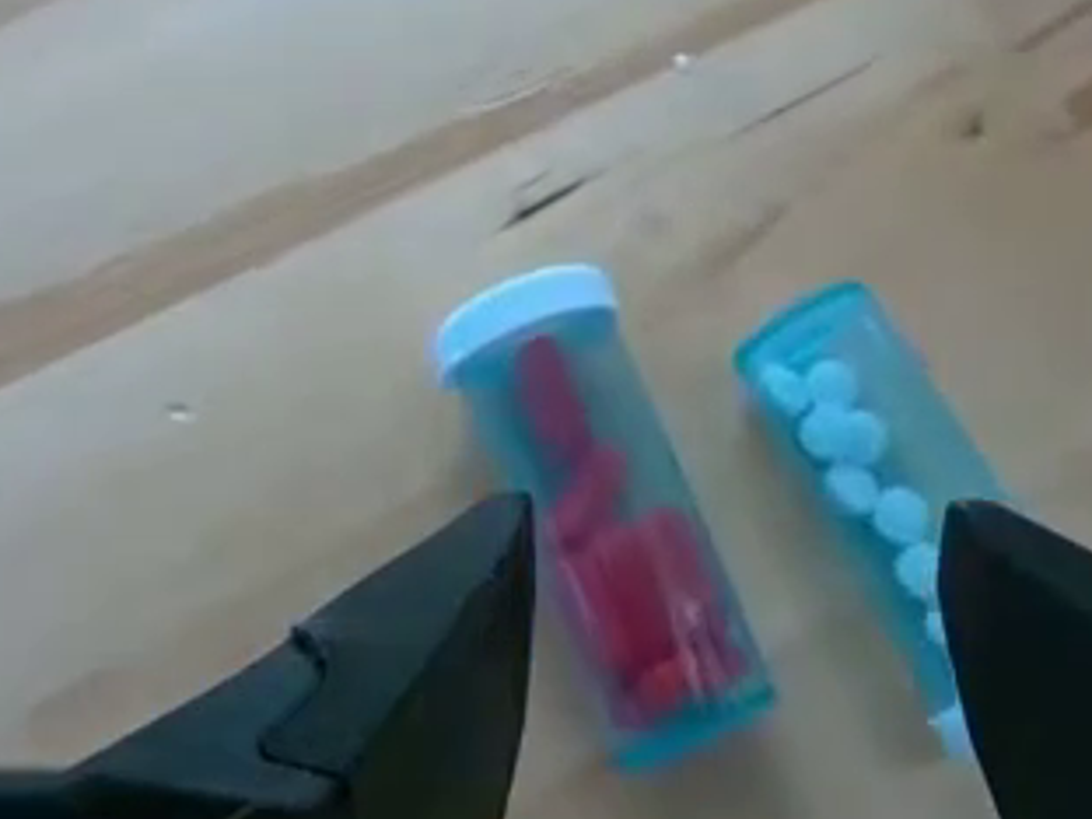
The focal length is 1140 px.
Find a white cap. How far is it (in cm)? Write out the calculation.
Pixel: (558, 292)
Edge pixels: (431, 351), (603, 274)
Size in pixels = sqrt((603 - 431)**2 + (351 - 274)**2) = 188 px
Real size ~ 2.7 cm
Distance from the camera = focal length * real size / size in pixels = 1140 * 2.7 / 188 = 16.4 cm
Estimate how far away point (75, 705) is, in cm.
14.1
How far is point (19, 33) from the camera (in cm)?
17.1
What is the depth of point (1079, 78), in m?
0.188
